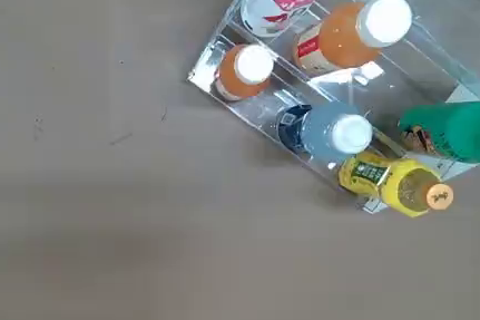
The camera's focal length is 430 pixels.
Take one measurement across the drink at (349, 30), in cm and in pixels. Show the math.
True span ≈ 6.0 cm
Edges: (334, 10), (371, 59)
Apparent span = √((371 − 334)² + (59 − 10)²) = 61 px
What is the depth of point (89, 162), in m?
0.664
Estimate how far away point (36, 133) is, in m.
0.658
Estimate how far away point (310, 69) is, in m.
0.513
